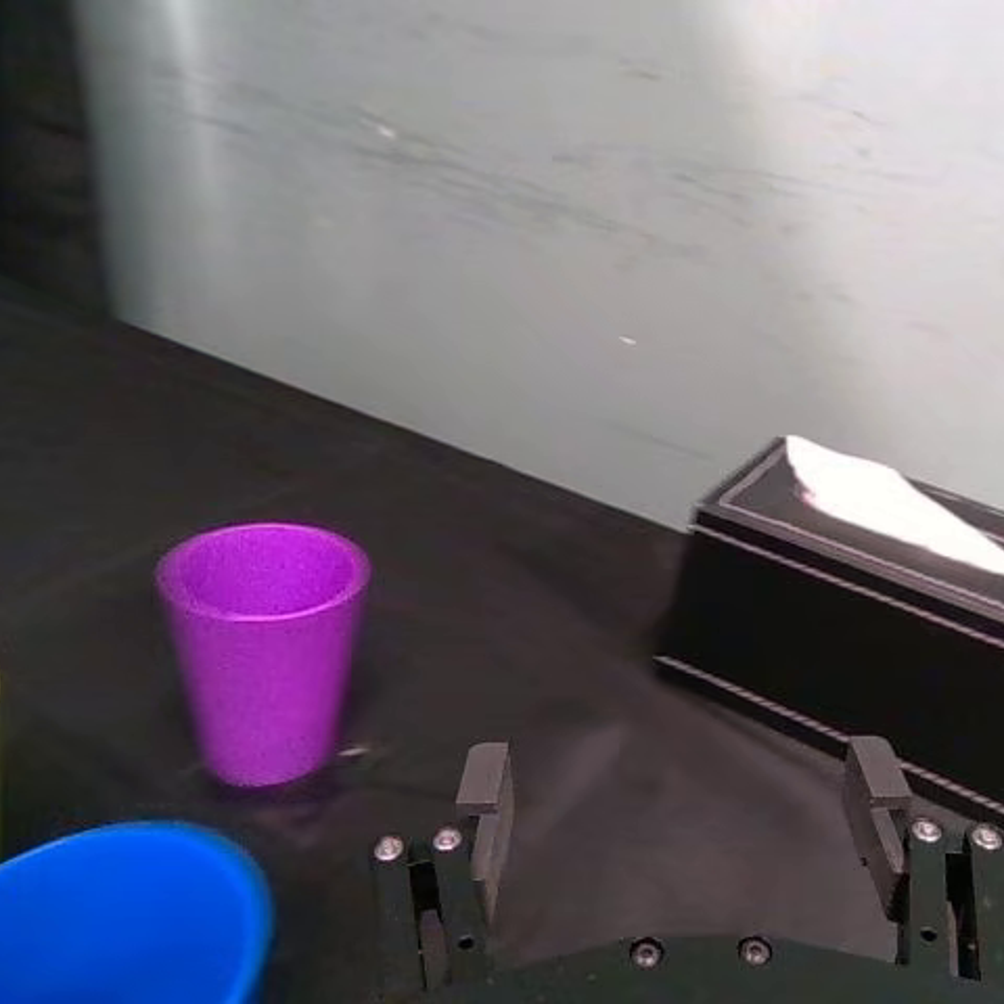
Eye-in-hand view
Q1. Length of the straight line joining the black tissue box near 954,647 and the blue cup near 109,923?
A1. 29.1cm.

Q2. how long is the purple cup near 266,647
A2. 9.7cm.

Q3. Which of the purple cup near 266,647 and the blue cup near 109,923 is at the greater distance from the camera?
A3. The purple cup.

